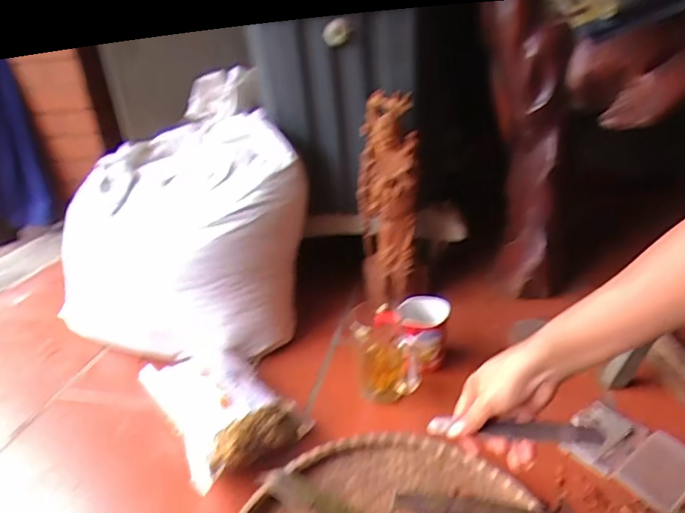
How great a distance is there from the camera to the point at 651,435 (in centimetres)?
59.5

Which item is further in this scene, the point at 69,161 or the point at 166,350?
the point at 69,161

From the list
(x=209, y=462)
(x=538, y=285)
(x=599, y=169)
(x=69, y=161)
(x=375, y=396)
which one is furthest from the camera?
(x=69, y=161)

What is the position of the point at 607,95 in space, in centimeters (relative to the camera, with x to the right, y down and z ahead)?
(39.3, -24.0, 72.9)

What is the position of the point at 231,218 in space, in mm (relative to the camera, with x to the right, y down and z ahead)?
(-183, -63, 810)

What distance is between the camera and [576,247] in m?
0.85

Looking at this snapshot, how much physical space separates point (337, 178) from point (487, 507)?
726mm

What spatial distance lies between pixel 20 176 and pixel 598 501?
1.61m

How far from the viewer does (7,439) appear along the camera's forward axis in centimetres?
74.2

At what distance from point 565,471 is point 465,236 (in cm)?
49.3

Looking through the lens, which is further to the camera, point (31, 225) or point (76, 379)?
point (31, 225)

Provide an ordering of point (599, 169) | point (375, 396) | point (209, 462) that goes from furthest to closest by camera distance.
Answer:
point (599, 169)
point (375, 396)
point (209, 462)

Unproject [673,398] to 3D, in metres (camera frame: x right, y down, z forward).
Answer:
(0.434, 0.186, 0.645)

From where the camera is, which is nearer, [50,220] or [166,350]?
[166,350]

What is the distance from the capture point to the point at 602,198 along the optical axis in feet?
2.65

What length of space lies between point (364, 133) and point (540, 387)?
1.789 ft

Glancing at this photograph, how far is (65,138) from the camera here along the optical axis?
141.7 centimetres

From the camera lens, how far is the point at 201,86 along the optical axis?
1036 millimetres

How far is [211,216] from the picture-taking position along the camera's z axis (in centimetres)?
88.1

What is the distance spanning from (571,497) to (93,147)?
1429mm

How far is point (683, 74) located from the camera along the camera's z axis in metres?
0.67

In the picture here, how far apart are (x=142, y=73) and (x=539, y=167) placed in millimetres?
967

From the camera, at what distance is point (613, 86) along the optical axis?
71.5 centimetres
